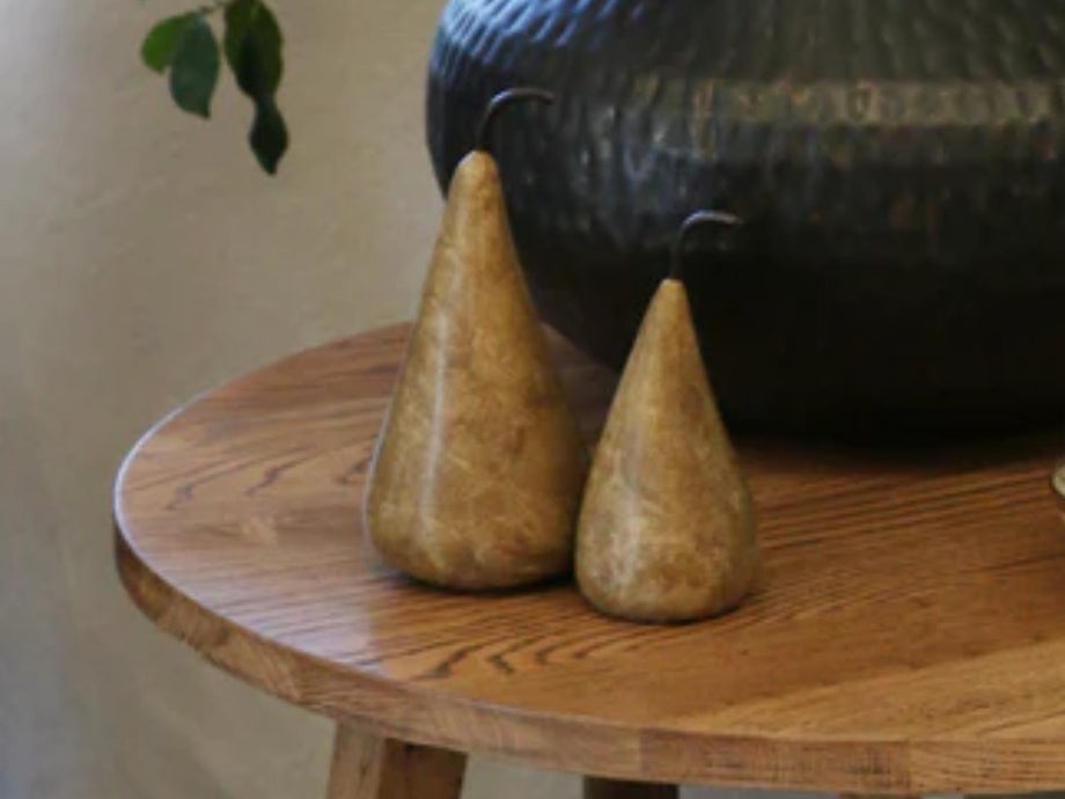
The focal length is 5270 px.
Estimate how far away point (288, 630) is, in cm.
198.5
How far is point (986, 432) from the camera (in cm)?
217.8
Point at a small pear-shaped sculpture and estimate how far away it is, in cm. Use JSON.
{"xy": [474, 415], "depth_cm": 202.2}
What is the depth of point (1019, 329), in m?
2.091
